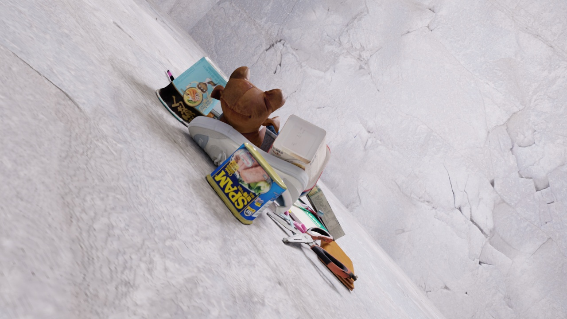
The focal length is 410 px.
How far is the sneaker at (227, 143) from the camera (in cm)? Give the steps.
Edge pixels: (196, 117), (297, 199)
Real span parallel to the image plane ≈ 23.4 cm
Apparent span = √((297 − 196)² + (199 − 117)²) = 130 px
Depth = focal length × real span ÷ apparent span = 410 × 23.4 ÷ 130 = 73.8 cm
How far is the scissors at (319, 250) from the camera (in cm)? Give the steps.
Edge pixels: (267, 213), (353, 270)
Real span parallel to the image plane ≈ 20.7 cm
Apparent span = √((353 − 267)² + (270 − 213)²) = 103 px
Depth = focal length × real span ÷ apparent span = 410 × 20.7 ÷ 103 = 82.4 cm
